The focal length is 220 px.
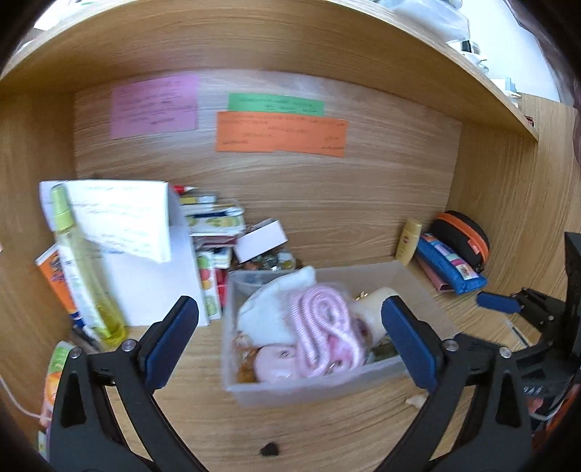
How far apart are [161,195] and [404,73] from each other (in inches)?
11.77

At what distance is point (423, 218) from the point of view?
45.9 centimetres

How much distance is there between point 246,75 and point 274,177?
0.164 metres

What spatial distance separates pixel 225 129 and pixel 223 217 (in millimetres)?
130

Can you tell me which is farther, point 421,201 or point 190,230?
point 421,201

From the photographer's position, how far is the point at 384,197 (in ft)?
1.332

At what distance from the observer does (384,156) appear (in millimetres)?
366

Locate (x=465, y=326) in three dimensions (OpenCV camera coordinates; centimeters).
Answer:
(30.6, 15.8, 27.7)

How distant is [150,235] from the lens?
0.509 feet

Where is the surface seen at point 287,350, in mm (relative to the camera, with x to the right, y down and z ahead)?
(-3, 112, 200)

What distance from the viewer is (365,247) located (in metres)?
0.450

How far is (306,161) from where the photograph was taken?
1.110 ft

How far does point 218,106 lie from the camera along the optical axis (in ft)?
0.865

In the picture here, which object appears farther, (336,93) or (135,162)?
(336,93)

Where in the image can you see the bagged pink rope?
(323, 327)

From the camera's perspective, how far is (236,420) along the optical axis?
0.539ft

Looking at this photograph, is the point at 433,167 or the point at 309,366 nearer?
the point at 309,366

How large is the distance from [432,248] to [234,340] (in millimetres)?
402
